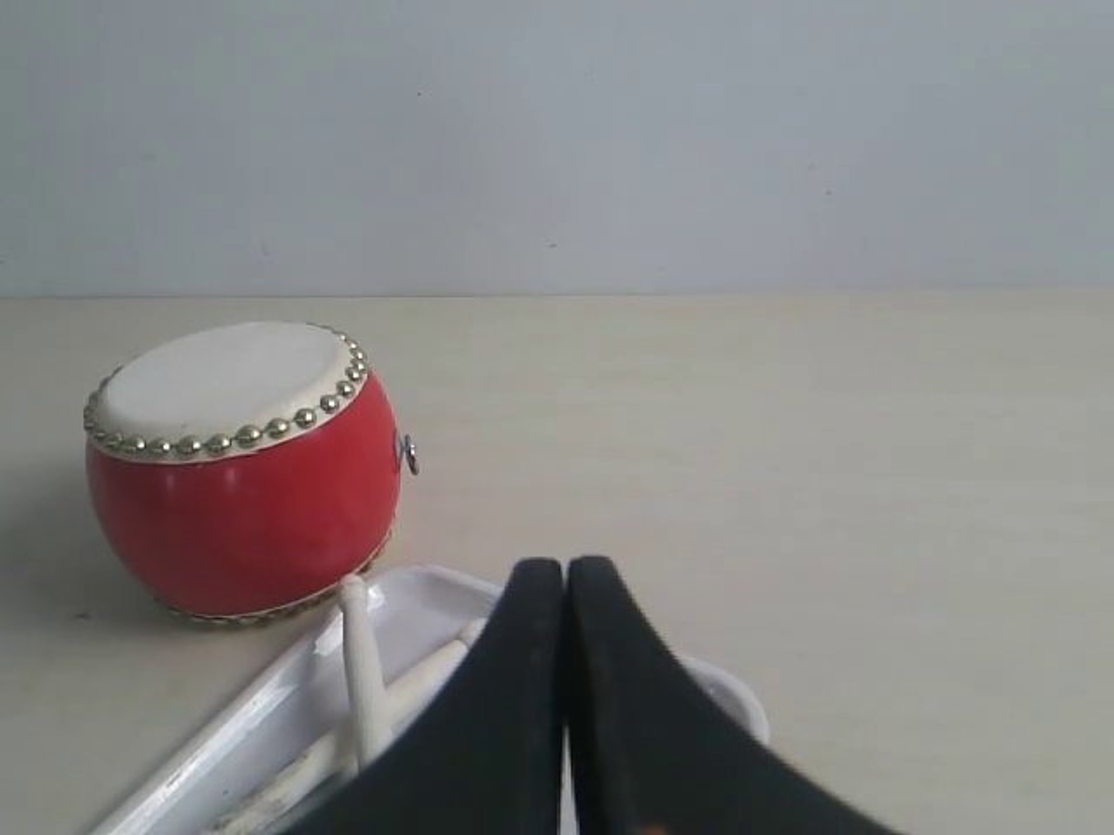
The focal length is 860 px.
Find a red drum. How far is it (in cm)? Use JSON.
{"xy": [246, 472], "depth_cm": 35.5}
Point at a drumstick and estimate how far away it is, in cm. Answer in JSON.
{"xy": [362, 681], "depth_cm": 33.0}
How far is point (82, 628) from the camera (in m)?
0.411
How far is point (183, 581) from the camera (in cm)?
37.7
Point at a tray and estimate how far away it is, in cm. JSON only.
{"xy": [263, 714], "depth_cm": 34.8}
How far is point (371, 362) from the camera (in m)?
0.638
